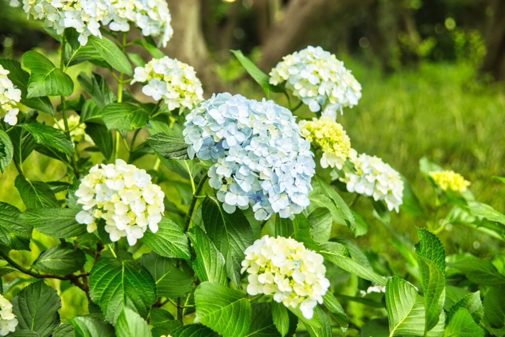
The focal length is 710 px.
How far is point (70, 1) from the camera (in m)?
1.006
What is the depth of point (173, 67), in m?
1.086
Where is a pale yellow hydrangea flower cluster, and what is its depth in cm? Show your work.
Pixel: (121, 201)
Edges: (79, 185), (161, 216)
Apparent size = √((161 − 79)² + (216 − 185)²) = 88 px
True size ≈ 10.6 cm
Depth = focal length × true size ÷ apparent size = 710 × 10.6 ÷ 88 = 85.5 cm
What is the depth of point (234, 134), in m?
0.893
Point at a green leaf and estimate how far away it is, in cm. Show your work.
Pixel: (431, 275)
Edges: (427, 230), (434, 325)
Apparent size = √((434 − 427)² + (325 − 230)²) = 95 px
True size ≈ 12.1 cm
Depth = focal length × true size ÷ apparent size = 710 × 12.1 ÷ 95 = 90.4 cm
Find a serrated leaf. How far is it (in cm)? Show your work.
Pixel: (121, 286)
Edges: (89, 274), (155, 300)
Apparent size = √((155 − 89)² + (300 − 274)²) = 71 px
True size ≈ 8.8 cm
Depth = focal length × true size ÷ apparent size = 710 × 8.8 ÷ 71 = 88.0 cm
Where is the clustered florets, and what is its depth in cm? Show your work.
Pixel: (252, 154)
Edges: (200, 104), (306, 206)
Apparent size = √((306 − 200)² + (206 − 104)²) = 147 px
True size ≈ 18.7 cm
Depth = focal length × true size ÷ apparent size = 710 × 18.7 ÷ 147 = 90.3 cm
